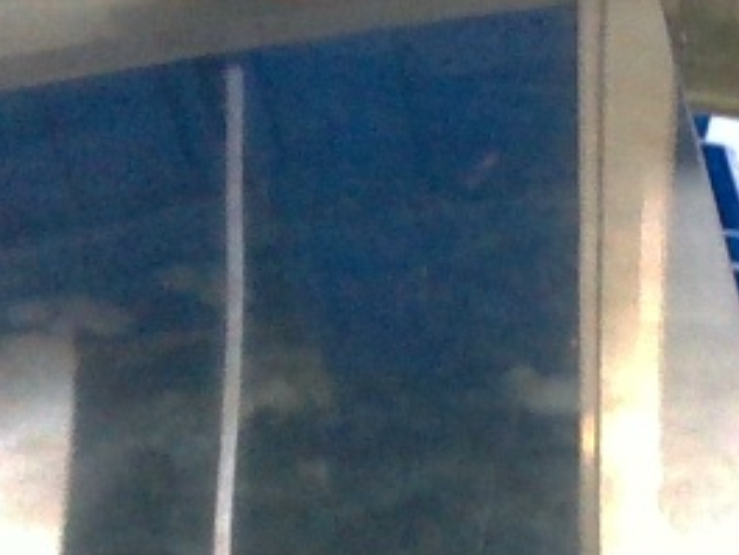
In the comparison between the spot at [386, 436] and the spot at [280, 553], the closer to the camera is the spot at [280, 553].
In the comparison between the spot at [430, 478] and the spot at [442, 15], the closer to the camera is the spot at [430, 478].
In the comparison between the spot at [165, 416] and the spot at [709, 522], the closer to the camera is the spot at [709, 522].
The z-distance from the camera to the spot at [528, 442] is 26.1 cm.
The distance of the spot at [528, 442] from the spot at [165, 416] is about 9.2 cm.
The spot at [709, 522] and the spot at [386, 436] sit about 8.2 cm from each other.
